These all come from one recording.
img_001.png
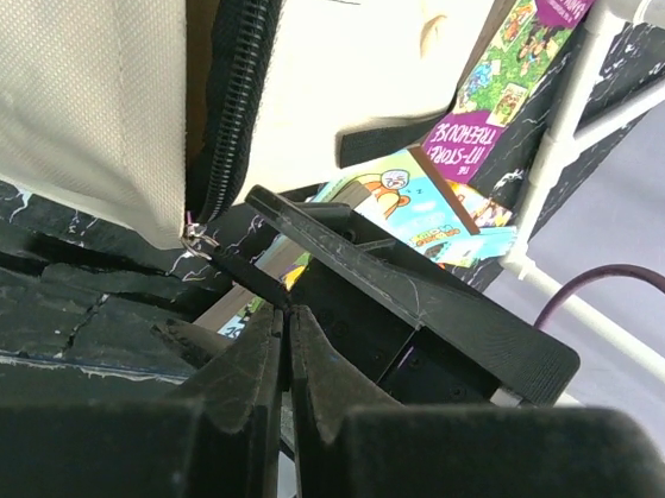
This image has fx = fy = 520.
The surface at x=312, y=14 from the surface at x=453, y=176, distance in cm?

26.1

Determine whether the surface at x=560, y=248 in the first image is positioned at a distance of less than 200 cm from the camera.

yes

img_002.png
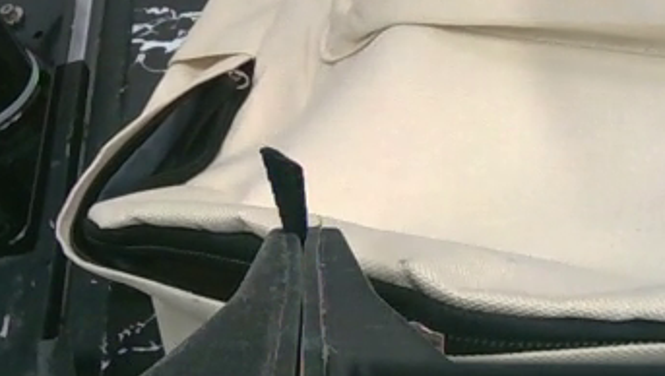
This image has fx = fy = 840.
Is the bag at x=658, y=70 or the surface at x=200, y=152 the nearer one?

bag at x=658, y=70

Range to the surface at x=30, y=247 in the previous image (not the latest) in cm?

28.1

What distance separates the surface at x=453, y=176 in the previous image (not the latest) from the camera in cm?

49.2

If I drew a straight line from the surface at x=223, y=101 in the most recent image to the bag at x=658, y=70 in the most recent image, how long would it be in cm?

16.1

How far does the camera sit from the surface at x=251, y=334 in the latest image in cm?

9.5

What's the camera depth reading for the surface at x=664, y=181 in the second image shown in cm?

24.7

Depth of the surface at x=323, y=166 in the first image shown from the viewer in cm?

36.2

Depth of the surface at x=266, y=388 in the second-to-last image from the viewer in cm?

8.3

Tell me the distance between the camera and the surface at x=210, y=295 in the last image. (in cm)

24.7

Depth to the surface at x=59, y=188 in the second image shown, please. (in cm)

40.5

